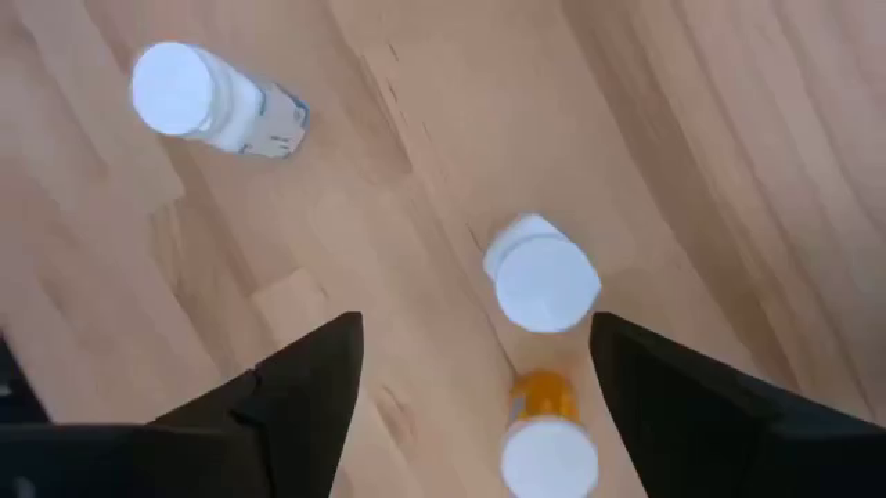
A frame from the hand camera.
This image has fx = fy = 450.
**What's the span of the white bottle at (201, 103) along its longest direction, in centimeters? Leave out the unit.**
8.8

